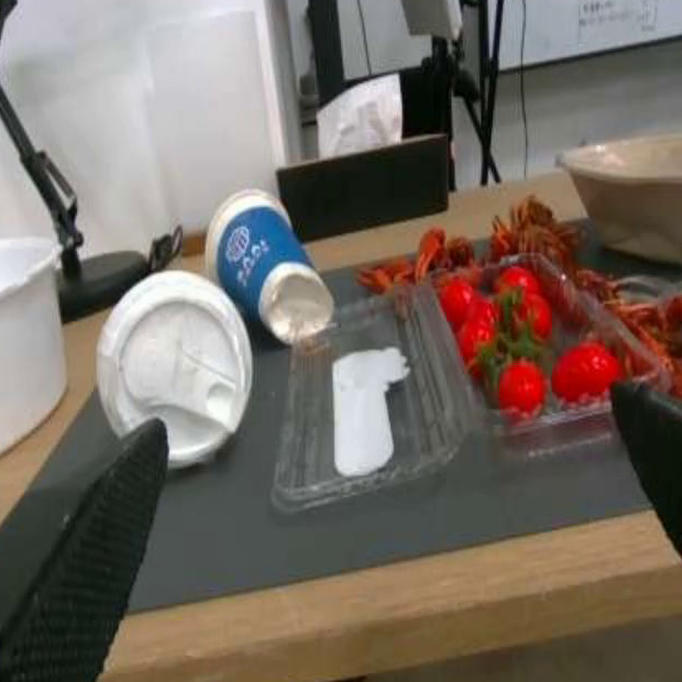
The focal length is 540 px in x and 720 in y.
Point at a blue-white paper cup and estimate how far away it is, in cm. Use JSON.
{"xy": [259, 262], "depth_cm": 45.2}
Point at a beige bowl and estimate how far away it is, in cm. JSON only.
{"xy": [672, 198], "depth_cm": 41.3}
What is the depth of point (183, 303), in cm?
30.6
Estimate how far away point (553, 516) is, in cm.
24.9
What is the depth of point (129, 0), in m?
0.735
